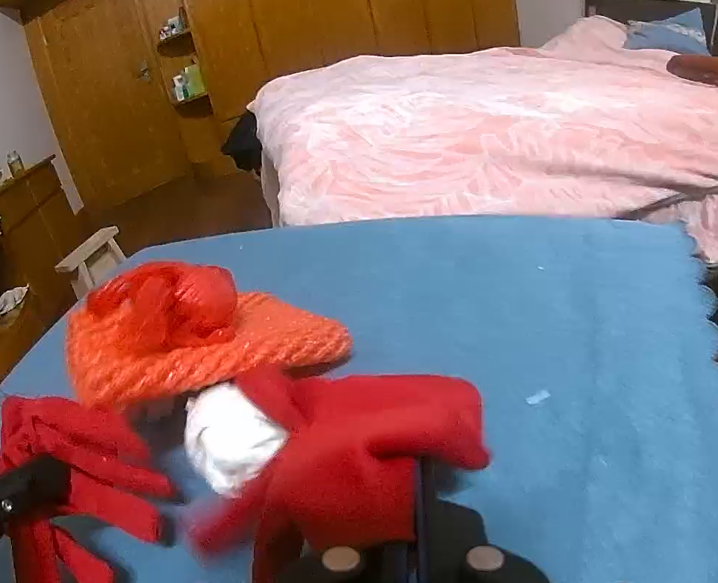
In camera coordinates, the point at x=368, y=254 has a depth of thirty-six centimetres.
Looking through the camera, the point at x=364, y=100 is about seventy centimetres away.
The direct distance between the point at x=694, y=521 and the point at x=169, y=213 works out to two hundred eighty-nine centimetres.
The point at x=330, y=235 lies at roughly forty-one centimetres from the camera.
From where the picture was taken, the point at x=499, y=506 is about sixteen centimetres away.
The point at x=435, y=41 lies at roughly two hundred ninety centimetres from the camera.
